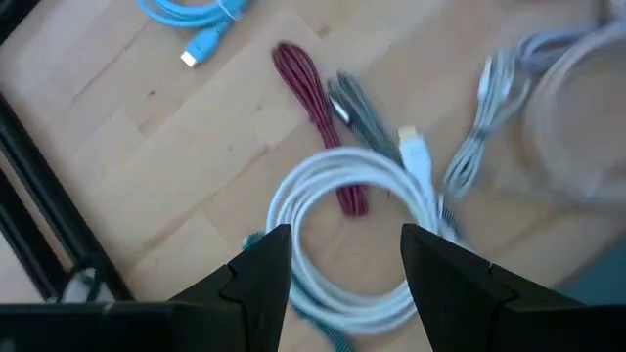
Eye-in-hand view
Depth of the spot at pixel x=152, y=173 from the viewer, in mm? 321 millimetres or so.
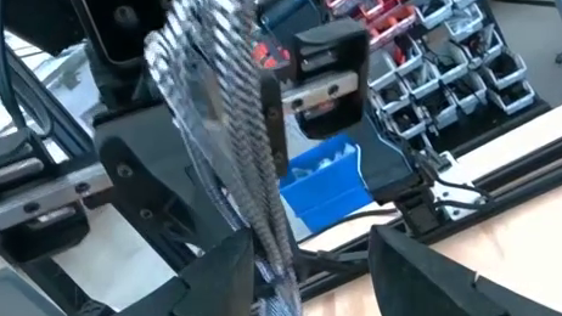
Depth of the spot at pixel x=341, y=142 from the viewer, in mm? 2522 millimetres or so.
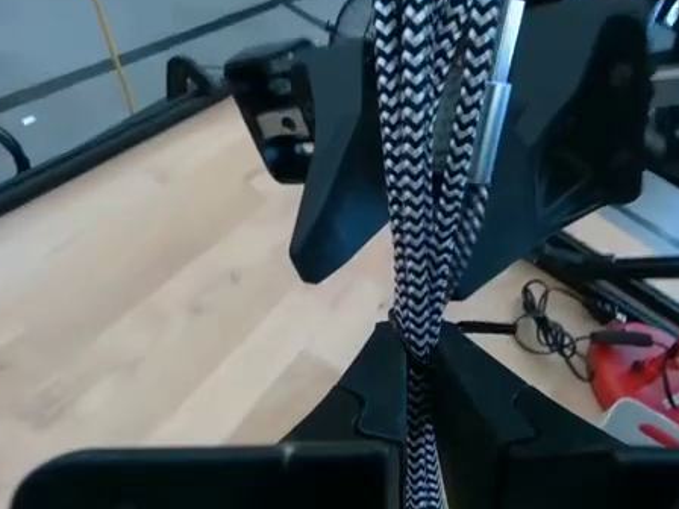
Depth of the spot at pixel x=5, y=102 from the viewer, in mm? 1732 millimetres or so.
